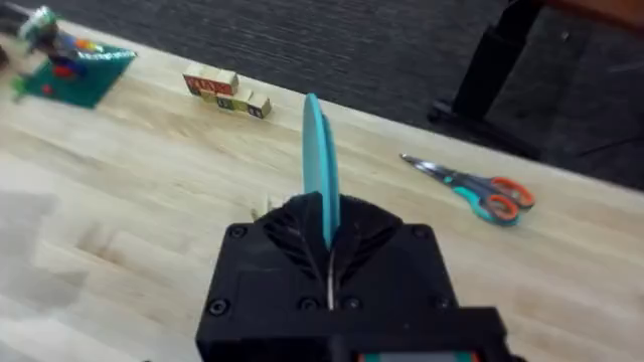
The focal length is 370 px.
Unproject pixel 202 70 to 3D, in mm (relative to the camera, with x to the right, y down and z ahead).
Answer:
(-220, -186, 654)

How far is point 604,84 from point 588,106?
0.219 meters

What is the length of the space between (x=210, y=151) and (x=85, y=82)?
0.311 metres

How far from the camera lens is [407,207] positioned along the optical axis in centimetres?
58.4

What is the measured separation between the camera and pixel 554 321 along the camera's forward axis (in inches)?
19.45

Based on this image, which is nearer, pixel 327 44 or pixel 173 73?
pixel 173 73

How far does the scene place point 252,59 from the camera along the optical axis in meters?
2.096

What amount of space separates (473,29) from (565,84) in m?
0.626

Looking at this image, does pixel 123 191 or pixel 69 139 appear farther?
pixel 69 139

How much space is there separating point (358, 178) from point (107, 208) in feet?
1.319

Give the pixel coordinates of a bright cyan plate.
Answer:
[321, 165]

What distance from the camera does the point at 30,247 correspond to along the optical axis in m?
0.542

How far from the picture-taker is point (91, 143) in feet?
2.107

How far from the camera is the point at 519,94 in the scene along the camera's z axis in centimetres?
196.2

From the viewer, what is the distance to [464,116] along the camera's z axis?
5.654ft

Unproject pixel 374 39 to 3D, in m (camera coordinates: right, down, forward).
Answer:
(0.289, -0.813, 2.199)

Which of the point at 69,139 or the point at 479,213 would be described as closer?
the point at 479,213

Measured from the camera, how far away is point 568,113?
6.203ft
